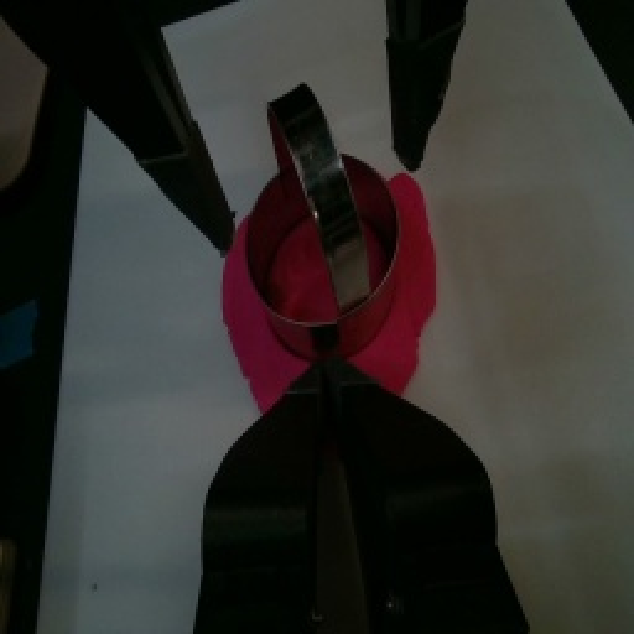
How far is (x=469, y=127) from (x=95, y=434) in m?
0.199

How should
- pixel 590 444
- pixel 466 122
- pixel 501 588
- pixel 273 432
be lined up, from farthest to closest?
pixel 466 122
pixel 590 444
pixel 273 432
pixel 501 588

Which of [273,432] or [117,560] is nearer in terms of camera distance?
[273,432]

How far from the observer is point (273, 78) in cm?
21.1

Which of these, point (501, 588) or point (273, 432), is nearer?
point (501, 588)

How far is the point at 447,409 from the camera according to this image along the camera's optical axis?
5.56 inches

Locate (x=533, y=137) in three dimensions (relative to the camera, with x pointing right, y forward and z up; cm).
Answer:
(10.0, 17.8, 6.3)

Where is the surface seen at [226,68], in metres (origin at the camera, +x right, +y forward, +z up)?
(-0.052, 0.218, 0.106)

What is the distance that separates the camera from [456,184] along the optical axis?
0.174m

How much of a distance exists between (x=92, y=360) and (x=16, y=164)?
110 millimetres

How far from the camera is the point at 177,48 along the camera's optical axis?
0.750ft

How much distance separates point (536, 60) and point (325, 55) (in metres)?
0.107

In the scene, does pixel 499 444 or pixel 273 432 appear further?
pixel 499 444

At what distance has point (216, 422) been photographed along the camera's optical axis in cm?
15.7

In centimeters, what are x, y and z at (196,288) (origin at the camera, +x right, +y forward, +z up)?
(-5.6, 18.0, 1.0)

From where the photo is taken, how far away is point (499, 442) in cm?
13.6

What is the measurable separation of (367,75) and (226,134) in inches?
3.03

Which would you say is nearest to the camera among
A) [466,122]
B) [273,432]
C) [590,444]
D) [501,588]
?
[501,588]

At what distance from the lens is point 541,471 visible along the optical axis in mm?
131

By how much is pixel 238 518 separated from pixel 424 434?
43 mm

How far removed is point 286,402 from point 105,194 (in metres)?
0.155

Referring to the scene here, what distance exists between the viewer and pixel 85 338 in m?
0.178

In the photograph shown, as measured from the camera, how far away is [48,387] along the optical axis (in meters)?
0.170
